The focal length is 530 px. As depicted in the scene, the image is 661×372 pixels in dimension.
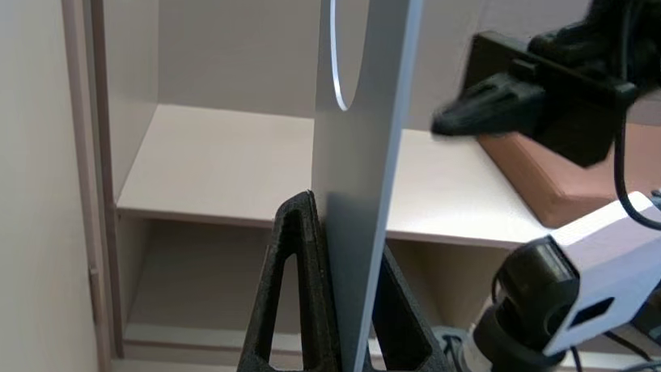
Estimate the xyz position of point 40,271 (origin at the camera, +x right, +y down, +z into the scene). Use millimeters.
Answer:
(-357, 104, 609)

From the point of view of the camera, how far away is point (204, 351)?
1.122 metres

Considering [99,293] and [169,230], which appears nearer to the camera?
[99,293]

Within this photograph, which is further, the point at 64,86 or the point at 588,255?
the point at 64,86

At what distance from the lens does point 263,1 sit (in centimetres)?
125.2

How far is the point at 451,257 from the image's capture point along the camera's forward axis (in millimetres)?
1362

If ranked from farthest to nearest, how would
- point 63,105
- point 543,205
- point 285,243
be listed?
point 543,205
point 63,105
point 285,243

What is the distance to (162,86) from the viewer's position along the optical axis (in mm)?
1314

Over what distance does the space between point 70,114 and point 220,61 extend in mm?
625

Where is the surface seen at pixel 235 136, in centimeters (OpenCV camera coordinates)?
(-22.9, -11.8, 125.6)

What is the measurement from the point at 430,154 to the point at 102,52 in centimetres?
82.7

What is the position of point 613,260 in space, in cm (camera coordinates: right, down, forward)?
(23.6, 6.4, 46.6)

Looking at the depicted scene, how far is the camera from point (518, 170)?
1.273 meters

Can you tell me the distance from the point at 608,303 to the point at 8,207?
58.0 cm

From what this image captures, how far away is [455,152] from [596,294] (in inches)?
35.99

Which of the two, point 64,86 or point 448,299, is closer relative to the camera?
point 64,86

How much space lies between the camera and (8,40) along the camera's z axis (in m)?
0.498

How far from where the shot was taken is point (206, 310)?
47.11 inches

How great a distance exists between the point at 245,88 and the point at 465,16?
0.554 m

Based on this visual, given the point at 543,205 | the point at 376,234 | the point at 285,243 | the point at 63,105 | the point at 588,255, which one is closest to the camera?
the point at 376,234

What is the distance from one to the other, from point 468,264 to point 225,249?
2.006 feet

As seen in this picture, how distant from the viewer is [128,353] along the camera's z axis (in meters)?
1.089

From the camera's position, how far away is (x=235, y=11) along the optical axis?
125.5 cm
